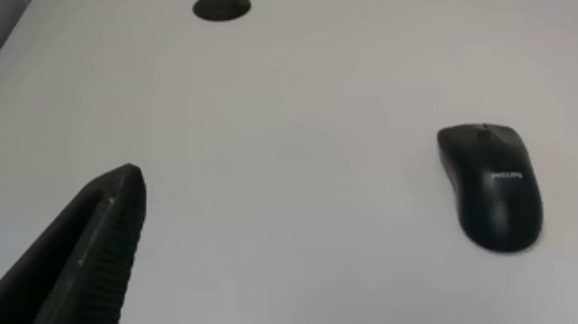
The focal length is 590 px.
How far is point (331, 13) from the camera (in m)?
0.59
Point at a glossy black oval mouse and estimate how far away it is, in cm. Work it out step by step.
Pixel: (491, 185)
Endpoints: (455, 198), (532, 174)
Size in the image = √((532 − 455)² + (198 − 174)²) = 81 px
True size ≈ 5.1 cm
Depth = focal length × true size ÷ size in the image = 590 × 5.1 ÷ 81 = 37.1 cm
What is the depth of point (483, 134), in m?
0.42
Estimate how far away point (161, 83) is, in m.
0.51
